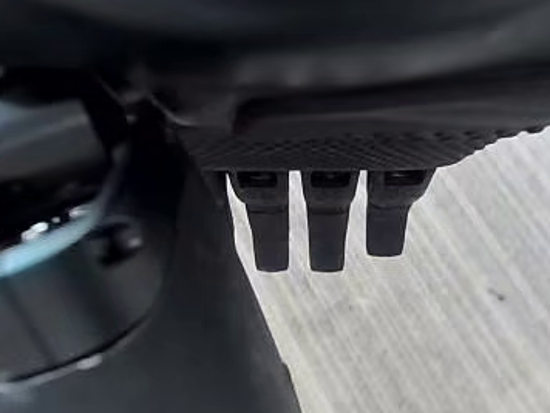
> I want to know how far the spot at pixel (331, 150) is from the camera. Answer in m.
around 0.088m
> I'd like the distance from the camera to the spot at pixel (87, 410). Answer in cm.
around 5.6cm
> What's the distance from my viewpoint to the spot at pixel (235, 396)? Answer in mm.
around 69mm
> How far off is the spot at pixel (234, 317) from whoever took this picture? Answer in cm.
around 6.8cm
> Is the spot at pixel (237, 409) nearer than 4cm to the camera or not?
no
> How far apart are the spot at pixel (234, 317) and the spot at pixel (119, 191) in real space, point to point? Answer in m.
around 0.026m
